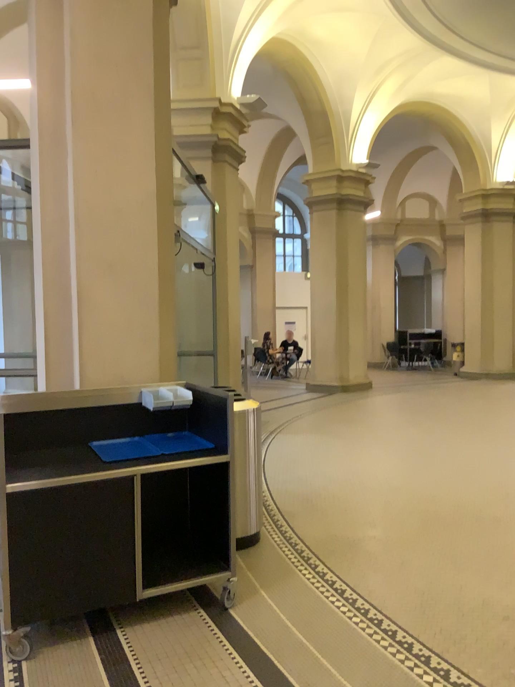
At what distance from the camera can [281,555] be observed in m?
3.84

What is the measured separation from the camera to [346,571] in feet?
11.7

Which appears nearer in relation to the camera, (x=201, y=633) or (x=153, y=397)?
(x=201, y=633)

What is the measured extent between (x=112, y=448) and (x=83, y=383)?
575 mm

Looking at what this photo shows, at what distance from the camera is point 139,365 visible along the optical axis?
385 cm

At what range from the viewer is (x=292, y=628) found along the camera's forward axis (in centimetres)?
294

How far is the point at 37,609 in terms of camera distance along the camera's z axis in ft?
9.15

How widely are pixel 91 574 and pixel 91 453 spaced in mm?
671

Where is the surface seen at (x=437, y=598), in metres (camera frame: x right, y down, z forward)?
(1.01, 1.45, 3.23)

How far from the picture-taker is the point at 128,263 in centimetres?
377

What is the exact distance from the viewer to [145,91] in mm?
3779

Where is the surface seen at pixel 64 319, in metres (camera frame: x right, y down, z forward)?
(-1.28, -0.15, 3.79)

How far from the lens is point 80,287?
3705mm

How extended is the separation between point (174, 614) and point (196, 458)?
2.73ft

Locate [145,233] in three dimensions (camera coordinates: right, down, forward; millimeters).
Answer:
(-757, -719, 3816)

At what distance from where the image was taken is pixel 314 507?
4.72 meters

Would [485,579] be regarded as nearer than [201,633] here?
No

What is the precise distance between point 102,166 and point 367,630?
3110 millimetres

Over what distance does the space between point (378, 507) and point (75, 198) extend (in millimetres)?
3293

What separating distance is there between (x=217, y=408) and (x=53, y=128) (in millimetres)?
2110

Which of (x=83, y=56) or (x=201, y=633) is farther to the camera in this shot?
(x=83, y=56)
